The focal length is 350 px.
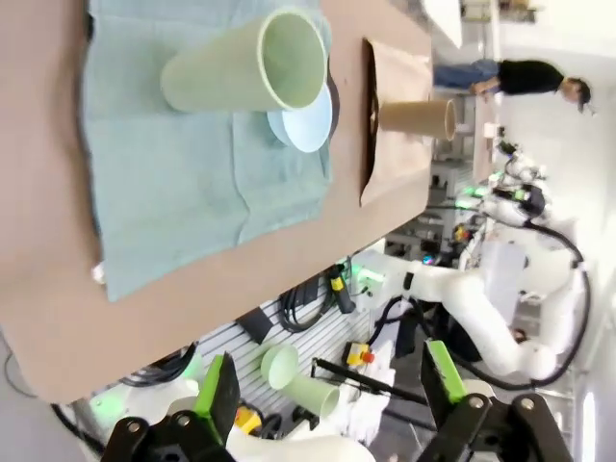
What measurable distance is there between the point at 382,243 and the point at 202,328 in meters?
0.89

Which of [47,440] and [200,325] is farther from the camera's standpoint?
[47,440]

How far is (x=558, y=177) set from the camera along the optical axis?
3.43 metres

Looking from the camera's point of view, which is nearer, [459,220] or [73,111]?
[73,111]

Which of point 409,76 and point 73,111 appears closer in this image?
point 73,111

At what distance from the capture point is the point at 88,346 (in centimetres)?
30.7

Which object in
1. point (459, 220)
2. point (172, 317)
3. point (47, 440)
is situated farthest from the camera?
point (459, 220)

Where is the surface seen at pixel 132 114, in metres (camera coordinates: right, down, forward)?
(-0.175, -0.121, 0.306)

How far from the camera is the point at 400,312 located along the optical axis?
247.3 centimetres

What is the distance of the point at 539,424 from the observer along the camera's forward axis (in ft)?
0.23

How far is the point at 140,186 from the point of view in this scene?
0.33 m

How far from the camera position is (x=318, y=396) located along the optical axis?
787 mm

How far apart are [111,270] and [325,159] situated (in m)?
0.38

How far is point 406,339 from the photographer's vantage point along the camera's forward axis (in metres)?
2.49

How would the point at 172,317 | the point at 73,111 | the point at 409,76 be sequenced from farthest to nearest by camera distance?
the point at 409,76, the point at 172,317, the point at 73,111

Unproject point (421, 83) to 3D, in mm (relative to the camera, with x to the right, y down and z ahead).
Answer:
(329, -441, 913)

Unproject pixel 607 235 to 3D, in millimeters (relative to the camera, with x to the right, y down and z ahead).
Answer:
(3613, -4, 3100)

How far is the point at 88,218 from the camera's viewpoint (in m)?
0.29

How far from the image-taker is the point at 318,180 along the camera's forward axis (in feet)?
1.88

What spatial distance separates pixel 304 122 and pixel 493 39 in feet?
12.08

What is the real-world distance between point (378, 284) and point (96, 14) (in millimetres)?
1013

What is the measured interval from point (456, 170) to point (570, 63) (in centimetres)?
252.3

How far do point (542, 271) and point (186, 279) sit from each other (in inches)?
169.55
